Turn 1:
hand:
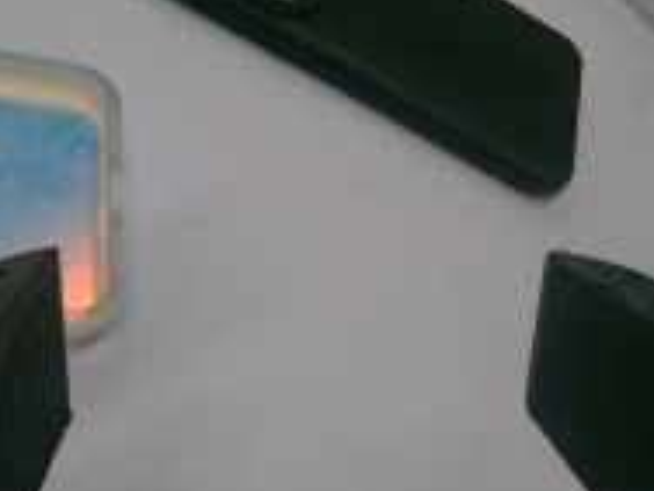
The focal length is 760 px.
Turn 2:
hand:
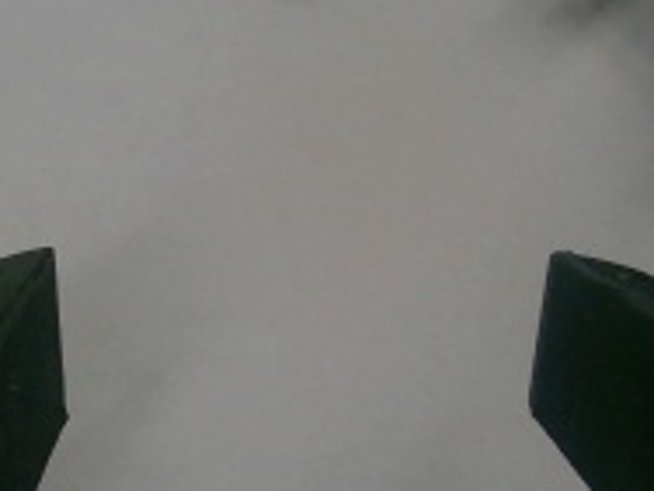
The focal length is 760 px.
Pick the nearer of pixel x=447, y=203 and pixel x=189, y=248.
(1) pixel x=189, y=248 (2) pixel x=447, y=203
1
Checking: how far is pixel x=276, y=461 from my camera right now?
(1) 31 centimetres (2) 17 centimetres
2
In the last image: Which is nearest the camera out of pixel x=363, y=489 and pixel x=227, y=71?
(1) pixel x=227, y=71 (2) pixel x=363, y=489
2
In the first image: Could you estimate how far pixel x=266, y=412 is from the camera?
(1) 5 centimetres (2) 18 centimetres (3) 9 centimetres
2
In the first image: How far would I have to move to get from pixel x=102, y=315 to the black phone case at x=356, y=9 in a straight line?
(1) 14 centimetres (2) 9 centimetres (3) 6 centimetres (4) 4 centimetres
1
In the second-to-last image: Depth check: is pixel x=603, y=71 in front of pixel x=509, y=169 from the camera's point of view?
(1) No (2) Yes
1
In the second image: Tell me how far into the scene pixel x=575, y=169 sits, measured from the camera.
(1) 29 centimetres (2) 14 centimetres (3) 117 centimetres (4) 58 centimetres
1
